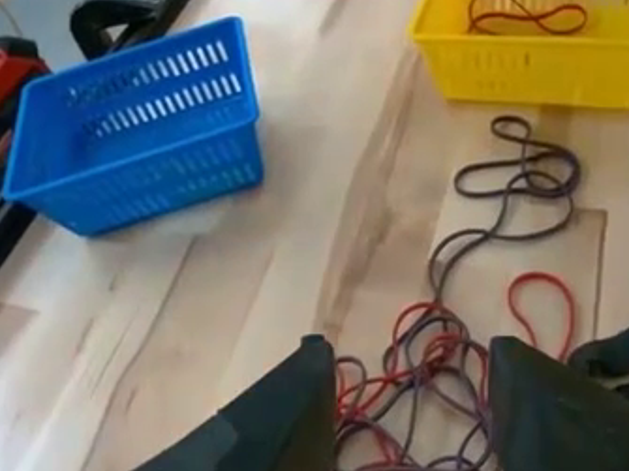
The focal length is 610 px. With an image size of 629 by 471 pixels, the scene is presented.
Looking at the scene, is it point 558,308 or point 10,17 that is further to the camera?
point 10,17

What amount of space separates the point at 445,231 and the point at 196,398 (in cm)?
15.7

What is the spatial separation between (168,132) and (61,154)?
2.79 inches

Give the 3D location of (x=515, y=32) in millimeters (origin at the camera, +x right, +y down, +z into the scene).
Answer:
(139, -140, 415)

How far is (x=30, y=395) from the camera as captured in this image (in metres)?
0.335

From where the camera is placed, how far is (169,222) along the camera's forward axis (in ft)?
1.272

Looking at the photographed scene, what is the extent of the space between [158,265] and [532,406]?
0.312 m

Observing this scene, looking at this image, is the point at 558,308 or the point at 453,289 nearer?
the point at 558,308

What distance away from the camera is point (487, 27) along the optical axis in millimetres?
421

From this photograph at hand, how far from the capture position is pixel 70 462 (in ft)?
0.996

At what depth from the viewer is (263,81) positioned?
17.83 inches

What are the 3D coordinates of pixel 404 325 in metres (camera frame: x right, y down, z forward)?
(0.045, 0.045, 0.300)

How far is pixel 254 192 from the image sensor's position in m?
0.385

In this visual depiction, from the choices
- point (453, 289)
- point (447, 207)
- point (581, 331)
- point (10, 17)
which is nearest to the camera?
point (581, 331)

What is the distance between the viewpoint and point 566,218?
310 mm

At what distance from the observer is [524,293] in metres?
0.293

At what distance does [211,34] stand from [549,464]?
0.384m

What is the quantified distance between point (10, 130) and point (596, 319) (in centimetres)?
159.6

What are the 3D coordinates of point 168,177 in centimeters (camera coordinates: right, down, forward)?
(-8.4, -3.4, 36.3)

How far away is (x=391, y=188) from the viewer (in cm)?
35.8

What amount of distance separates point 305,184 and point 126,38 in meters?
0.234

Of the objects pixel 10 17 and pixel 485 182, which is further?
pixel 10 17

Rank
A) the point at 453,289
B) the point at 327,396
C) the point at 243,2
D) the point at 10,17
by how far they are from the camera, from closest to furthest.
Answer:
the point at 327,396 → the point at 453,289 → the point at 243,2 → the point at 10,17
